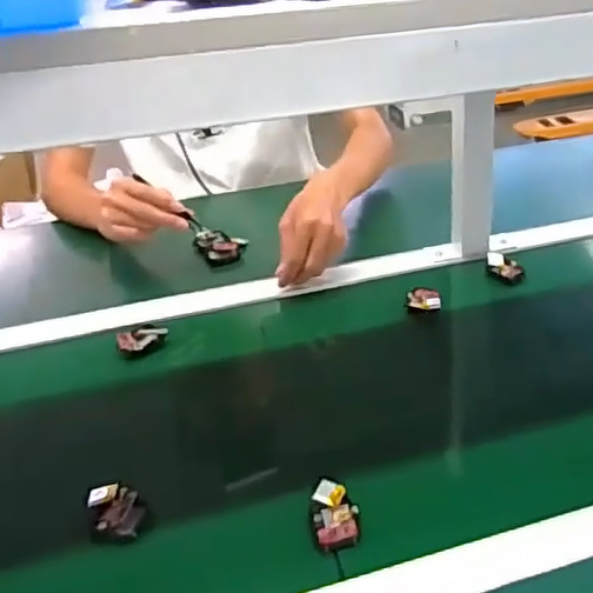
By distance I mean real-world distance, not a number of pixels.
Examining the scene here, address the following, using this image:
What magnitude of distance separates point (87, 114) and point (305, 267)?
1.612 feet

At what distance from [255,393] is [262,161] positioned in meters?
0.467

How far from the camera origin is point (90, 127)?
1.281 feet

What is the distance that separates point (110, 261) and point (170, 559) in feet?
1.616

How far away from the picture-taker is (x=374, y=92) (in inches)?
15.84

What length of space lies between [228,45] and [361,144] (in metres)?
0.644

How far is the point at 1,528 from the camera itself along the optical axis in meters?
1.281

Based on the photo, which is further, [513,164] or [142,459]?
[513,164]

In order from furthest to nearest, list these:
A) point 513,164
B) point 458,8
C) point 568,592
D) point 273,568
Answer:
point 513,164
point 273,568
point 568,592
point 458,8

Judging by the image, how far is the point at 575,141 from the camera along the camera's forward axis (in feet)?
7.984

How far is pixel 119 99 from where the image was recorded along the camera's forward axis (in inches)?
15.25

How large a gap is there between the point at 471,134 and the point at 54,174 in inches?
24.03

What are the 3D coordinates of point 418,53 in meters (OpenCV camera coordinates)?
(0.067, -0.135, 0.386)

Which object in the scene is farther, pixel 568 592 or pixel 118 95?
pixel 568 592

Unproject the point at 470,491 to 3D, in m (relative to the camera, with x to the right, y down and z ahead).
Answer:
(0.278, 0.304, 1.175)

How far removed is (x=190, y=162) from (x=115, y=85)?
2.410ft

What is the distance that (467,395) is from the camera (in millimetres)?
1039

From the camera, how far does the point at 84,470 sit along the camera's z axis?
4.373ft

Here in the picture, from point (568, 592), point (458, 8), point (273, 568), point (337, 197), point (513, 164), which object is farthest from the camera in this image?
point (513, 164)

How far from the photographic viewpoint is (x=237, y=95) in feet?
1.326

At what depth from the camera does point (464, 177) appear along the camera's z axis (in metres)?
0.869

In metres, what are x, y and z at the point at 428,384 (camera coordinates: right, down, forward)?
(0.235, 0.151, 1.288)

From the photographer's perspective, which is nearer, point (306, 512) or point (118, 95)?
point (118, 95)
